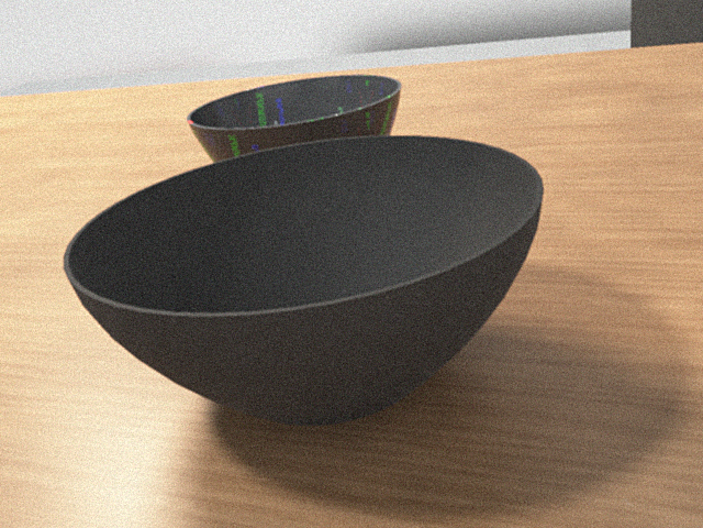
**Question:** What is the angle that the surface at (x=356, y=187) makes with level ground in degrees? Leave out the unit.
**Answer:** 62

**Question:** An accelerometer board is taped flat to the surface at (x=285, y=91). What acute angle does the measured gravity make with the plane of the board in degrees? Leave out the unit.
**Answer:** 15

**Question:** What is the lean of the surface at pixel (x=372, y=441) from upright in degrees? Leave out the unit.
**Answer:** 90

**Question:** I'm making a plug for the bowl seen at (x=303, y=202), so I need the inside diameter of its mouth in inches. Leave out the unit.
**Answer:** 6.2

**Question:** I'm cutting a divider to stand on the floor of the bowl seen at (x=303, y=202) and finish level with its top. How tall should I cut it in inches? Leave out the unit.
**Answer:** 2.5

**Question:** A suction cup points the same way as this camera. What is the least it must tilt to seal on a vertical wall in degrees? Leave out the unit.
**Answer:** 24

